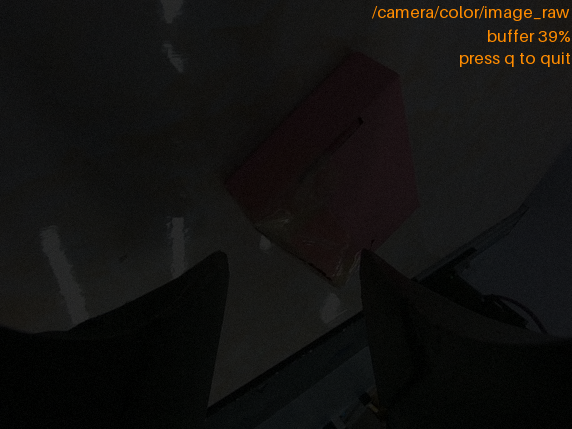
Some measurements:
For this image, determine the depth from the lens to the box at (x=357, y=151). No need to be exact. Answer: About 15 cm.
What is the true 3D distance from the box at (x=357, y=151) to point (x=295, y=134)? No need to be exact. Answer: That's roughly 3 cm.
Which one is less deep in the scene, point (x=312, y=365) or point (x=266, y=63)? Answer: Point (x=266, y=63), by the look of it.
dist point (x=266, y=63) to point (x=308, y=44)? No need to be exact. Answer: I get 2 cm.
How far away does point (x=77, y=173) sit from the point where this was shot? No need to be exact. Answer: It's 11 cm away.
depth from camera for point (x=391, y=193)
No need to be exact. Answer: 19 cm or so.
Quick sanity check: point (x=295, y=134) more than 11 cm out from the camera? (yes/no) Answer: yes
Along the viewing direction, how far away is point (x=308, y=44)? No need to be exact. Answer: That's 13 cm.
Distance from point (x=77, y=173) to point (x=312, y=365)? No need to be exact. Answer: About 37 cm apart.
